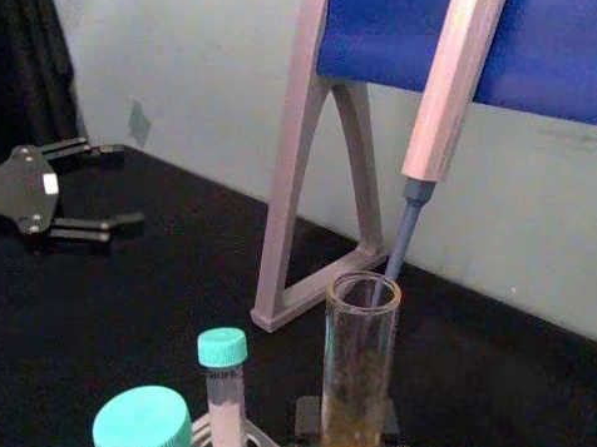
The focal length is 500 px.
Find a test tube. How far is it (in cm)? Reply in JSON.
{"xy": [351, 352], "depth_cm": 11.5}
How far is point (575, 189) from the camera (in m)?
0.379
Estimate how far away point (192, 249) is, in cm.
53.0
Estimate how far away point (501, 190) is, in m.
0.421
